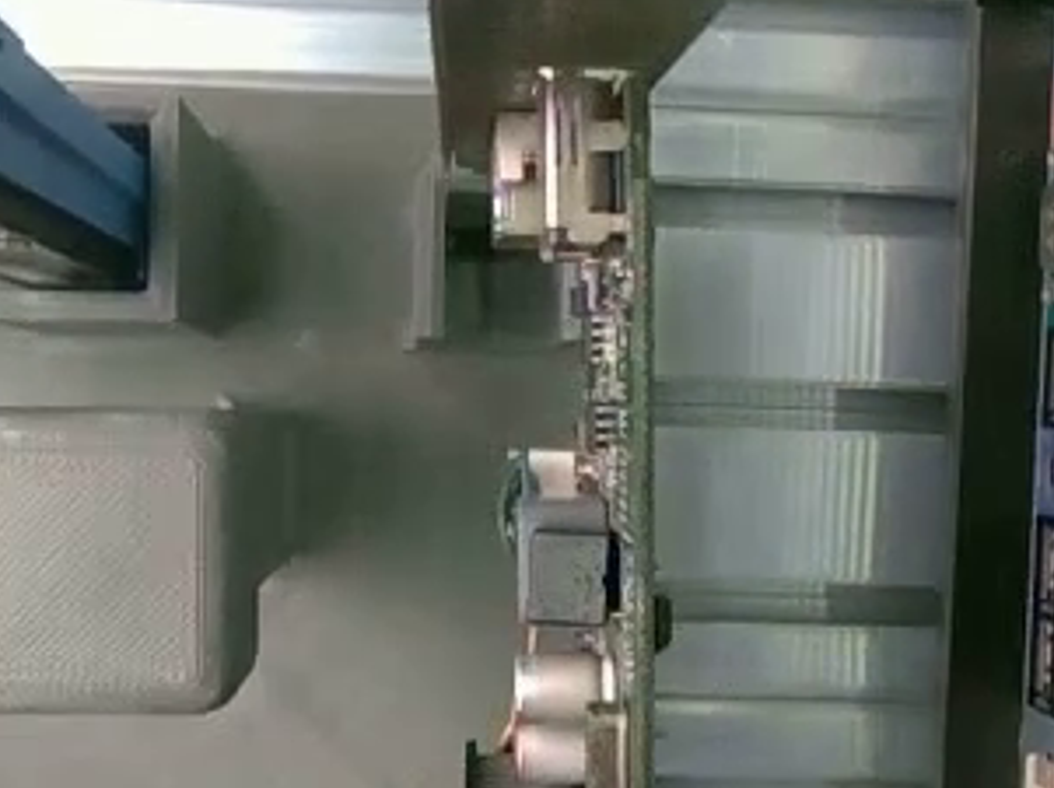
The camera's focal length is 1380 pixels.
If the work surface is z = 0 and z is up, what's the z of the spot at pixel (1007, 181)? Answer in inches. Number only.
0.7
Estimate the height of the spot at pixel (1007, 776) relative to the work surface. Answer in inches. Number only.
0.6
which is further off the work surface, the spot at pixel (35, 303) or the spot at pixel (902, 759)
spot at pixel (35, 303)
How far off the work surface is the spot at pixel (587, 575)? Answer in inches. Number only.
5.8
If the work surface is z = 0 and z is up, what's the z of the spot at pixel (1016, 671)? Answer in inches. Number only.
0.7
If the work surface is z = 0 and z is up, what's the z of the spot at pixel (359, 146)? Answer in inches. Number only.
0.0
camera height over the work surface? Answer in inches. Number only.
10.7
